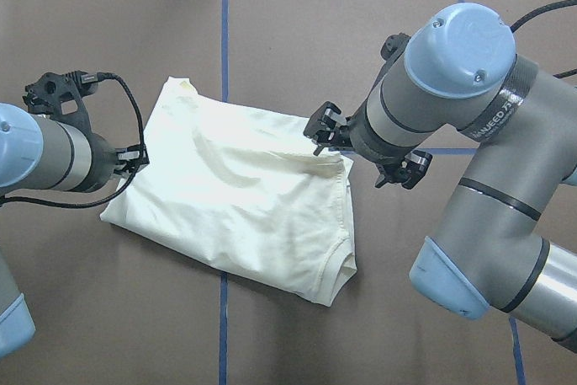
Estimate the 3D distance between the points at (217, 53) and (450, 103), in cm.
54.4
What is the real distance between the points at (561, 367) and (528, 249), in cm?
38.4
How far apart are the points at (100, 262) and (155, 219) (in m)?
0.099
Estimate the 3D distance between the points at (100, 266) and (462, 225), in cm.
50.7
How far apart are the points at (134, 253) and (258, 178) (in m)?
0.209
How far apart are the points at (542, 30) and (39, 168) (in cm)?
85.7
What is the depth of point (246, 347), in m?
0.792
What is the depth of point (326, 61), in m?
0.961
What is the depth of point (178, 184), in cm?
85.5
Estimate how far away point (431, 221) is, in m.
0.861
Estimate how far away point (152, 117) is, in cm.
90.2
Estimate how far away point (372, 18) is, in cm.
98.5
